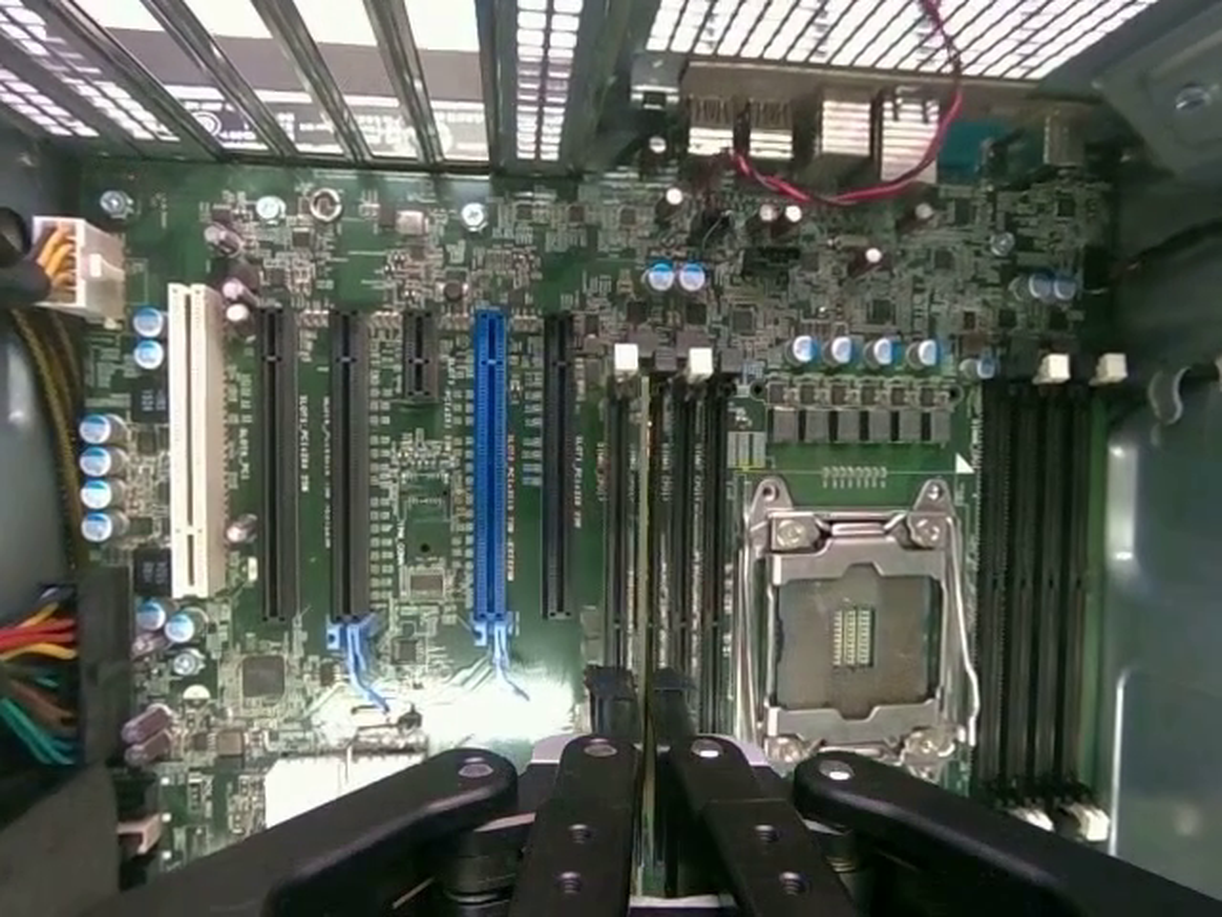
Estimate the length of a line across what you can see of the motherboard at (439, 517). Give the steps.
True span ≈ 27.2 cm
Endpoints: (91, 514), (986, 524)
Span in pixels = sqrt((986 - 91)^2 + (524 - 514)^2) = 895 px
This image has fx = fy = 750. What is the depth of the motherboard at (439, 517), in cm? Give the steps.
Distance = focal length * true span / span in pixels = 750 * 27.2 / 895 = 22.8 cm
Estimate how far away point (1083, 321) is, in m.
0.251
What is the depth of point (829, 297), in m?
0.239
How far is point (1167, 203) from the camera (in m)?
0.228
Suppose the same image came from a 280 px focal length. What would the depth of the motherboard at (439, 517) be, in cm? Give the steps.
Distance = focal length * true span / span in pixels = 280 * 27.2 / 895 = 8.5 cm
